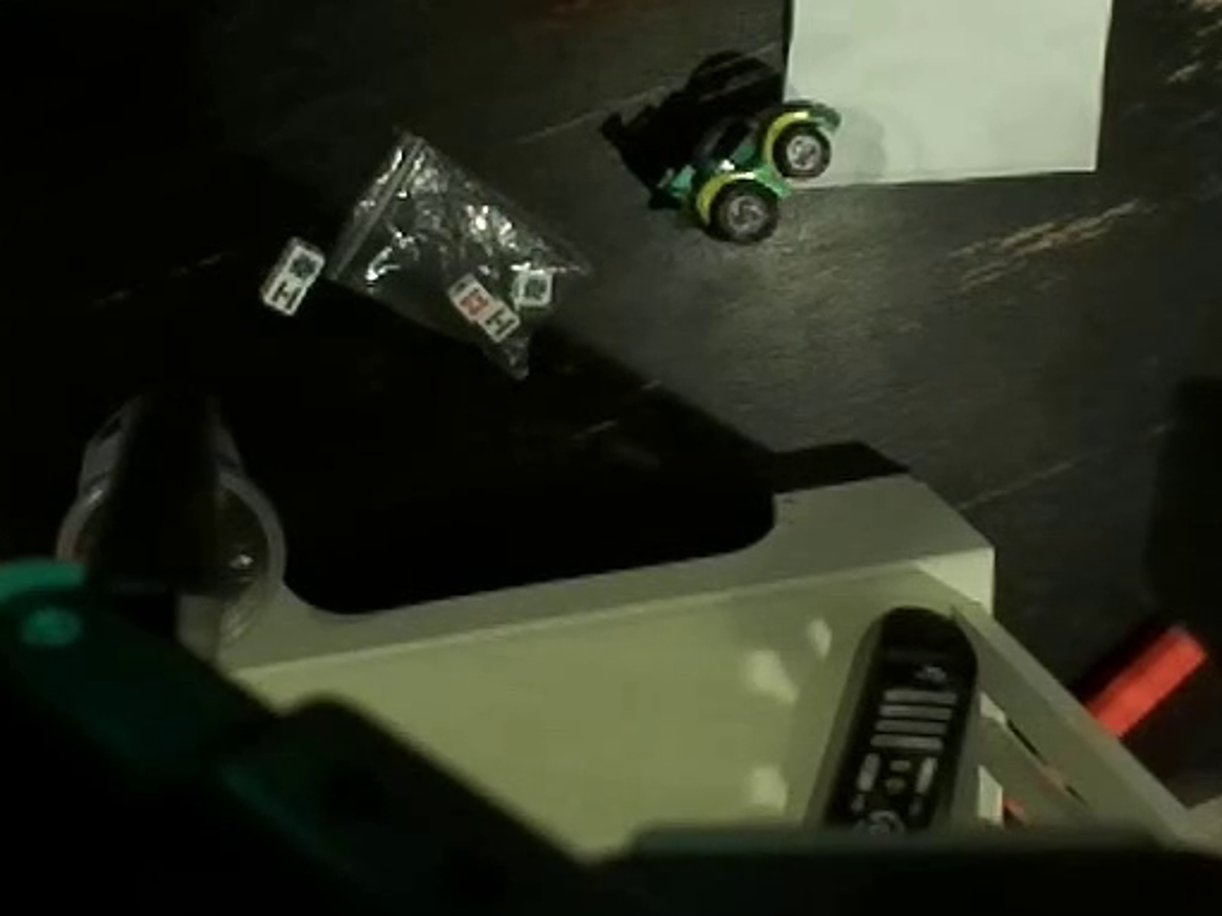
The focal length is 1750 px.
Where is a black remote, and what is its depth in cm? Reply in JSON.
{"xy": [912, 668], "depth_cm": 84.0}
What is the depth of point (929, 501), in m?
0.907
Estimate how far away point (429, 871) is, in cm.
8.6
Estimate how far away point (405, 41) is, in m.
0.822
